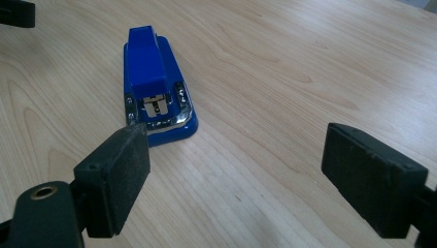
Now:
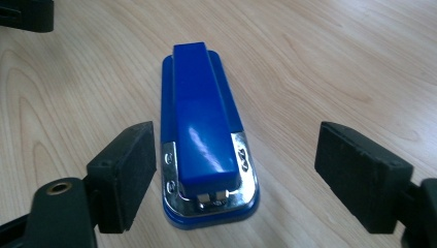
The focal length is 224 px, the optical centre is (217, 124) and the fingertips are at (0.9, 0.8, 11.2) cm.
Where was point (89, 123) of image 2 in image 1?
[68, 92]
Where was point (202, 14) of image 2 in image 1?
[155, 15]
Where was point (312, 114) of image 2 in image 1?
[237, 72]
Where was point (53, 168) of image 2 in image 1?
[41, 123]
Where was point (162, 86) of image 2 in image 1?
[124, 63]
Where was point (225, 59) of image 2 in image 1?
[172, 42]
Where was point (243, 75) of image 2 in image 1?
[187, 52]
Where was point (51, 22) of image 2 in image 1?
[33, 20]
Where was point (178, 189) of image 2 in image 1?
[137, 116]
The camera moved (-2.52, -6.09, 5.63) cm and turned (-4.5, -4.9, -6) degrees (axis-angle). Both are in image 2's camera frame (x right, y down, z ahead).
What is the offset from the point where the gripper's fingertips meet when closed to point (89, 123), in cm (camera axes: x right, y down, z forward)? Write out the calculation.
Match in image 1: (68, 92)
Lens distortion: small
With the camera's turn undone = (68, 92) rotated by (4.5, 4.9, 6) degrees = (97, 62)
Disparity in y = 62 - 123 = -61 px
Pixels from centre = 62 - 124 = -62 px
Depth = (focal length × move down - pixels from centre × move ahead) / disparity = (224 × (-6.09) - (-62) × 5.63) / (-61) = (-1364.16 - (-349.06)) / (-61) = -1015.1 / (-61) = 16.6 cm
Right of the camera = (x - centre x) × depth / focal length = (89 - 217) × 16.6 / 224 = -9.5 cm
Down from the camera = (y - centre y) × depth / focal length = (123 - 124) × 16.6 / 224 = -0.1 cm
Offset = (right, down, depth) - fingertips = (-9.5, -0.1, 16.6) - (0.9, 0.8, 11.2) = (-10.4, -0.9, 5.4) cm
Between the fingers? no
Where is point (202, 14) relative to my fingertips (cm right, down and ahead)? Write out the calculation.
Match in image 1: (155, 15)
Lens distortion: small
With the camera's turn undone = (155, 15) rotated by (4.5, 4.9, 6) degrees = (186, -11)
Disparity in y = -11 - 14 = -25 px
Pixels from centre = -11 - 124 = -135 px
Depth = (focal length × move down - pixels from centre × move ahead) / disparity = (224 × (-6.09) - (-135) × 5.63) / (-25) = (-1364.16 - (-760.05)) / (-25) = -604.11 / (-25) = 24.2 cm
Right of the camera = (x - centre x) × depth / focal length = (202 - 217) × 24.2 / 224 = -1.6 cm
Down from the camera = (y - centre y) × depth / focal length = (14 - 124) × 24.2 / 224 = -11.9 cm
Offset = (right, down, depth) - fingertips = (-1.6, -11.9, 24.2) - (0.9, 0.8, 11.2) = (-2.5, -12.7, 13.0) cm
Between the fingers? no
